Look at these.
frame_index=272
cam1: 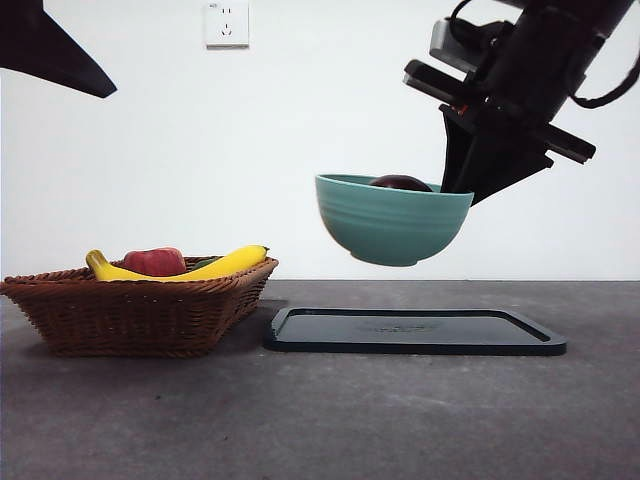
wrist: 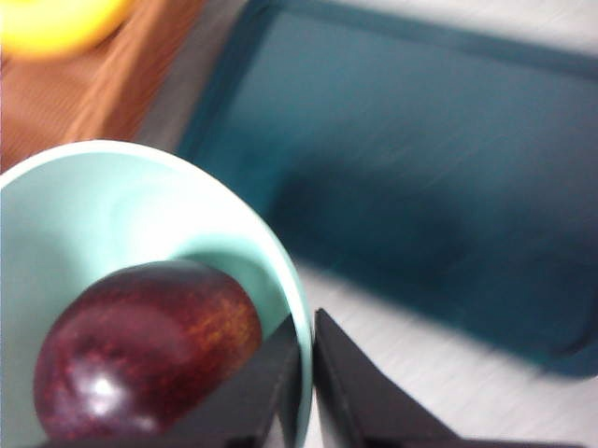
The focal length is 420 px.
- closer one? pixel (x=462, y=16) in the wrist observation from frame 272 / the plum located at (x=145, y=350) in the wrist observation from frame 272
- The plum located at (x=145, y=350) in the wrist observation from frame 272.
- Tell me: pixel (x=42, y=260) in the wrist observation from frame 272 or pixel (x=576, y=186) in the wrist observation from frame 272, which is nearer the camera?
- Pixel (x=42, y=260) in the wrist observation from frame 272.
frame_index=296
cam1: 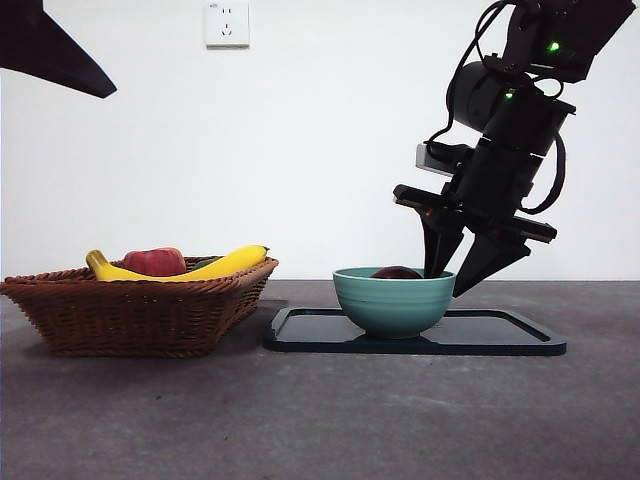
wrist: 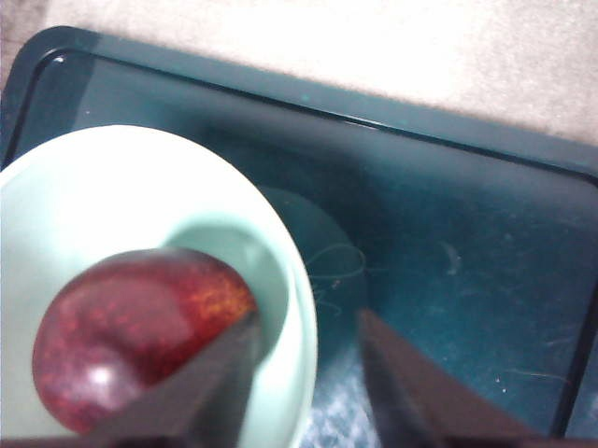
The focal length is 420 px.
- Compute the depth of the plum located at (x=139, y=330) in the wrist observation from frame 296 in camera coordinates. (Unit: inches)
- About 4.3 in.
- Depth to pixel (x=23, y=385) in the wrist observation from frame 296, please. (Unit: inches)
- About 5.7 in.
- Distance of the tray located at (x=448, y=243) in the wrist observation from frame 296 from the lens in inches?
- About 5.9 in.
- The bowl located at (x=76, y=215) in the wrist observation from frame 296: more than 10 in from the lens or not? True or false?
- False.
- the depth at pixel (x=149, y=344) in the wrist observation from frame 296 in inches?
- About 4.3 in.
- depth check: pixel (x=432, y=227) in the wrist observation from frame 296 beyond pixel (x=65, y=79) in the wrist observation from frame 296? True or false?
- False.
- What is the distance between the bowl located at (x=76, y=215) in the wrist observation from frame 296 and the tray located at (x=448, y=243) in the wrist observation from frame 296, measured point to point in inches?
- About 5.1 in.
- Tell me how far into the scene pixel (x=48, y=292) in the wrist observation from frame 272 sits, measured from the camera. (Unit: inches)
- About 5.7 in.
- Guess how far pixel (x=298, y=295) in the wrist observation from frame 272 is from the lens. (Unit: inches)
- About 3.8 in.
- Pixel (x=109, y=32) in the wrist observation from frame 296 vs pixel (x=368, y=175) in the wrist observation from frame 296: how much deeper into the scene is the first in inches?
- About 1.3 in.
